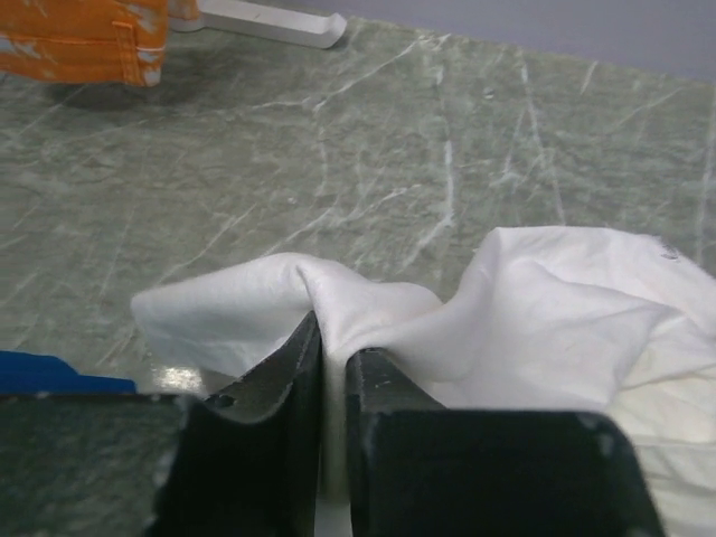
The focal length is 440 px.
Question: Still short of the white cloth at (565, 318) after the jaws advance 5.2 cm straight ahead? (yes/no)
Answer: Yes.

